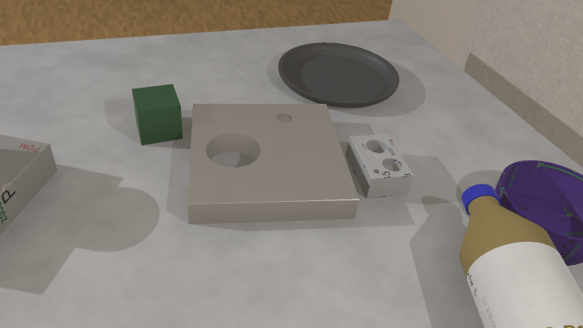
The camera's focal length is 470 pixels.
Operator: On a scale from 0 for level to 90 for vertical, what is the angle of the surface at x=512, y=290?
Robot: 45°
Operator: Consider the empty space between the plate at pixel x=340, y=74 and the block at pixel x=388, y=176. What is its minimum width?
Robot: 2.9 inches
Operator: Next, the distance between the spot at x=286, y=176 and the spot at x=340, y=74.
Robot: 10.0 inches
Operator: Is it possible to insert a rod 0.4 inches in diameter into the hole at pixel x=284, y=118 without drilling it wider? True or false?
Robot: True
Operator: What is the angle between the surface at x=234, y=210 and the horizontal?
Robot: 90°
